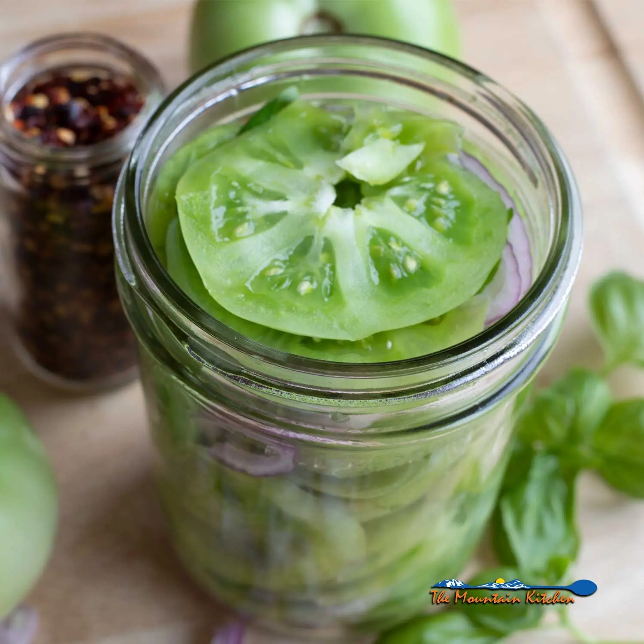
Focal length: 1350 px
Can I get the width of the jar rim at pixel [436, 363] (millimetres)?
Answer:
approx. 84mm
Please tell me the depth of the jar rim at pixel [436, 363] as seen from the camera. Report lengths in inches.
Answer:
approx. 9.1in
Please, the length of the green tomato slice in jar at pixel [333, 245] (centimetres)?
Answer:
approx. 6.0cm
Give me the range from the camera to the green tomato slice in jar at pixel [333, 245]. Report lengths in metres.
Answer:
approx. 0.251m
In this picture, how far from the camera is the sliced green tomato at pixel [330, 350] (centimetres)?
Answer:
approx. 24.3cm
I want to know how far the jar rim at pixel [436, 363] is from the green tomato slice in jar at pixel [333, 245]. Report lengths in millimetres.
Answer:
approx. 33mm
